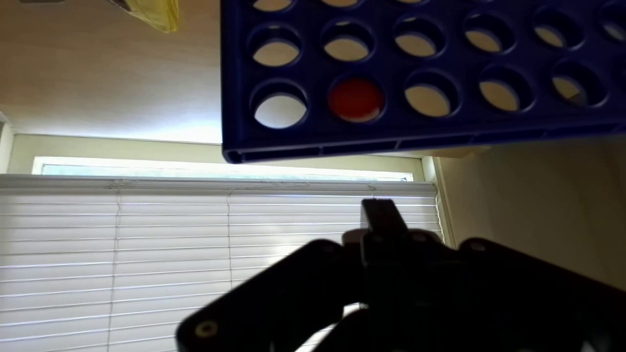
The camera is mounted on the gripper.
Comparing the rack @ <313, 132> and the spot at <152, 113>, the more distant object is the spot at <152, 113>.
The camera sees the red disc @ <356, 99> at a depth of 16 cm.
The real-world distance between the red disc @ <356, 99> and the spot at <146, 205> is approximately 62 cm.
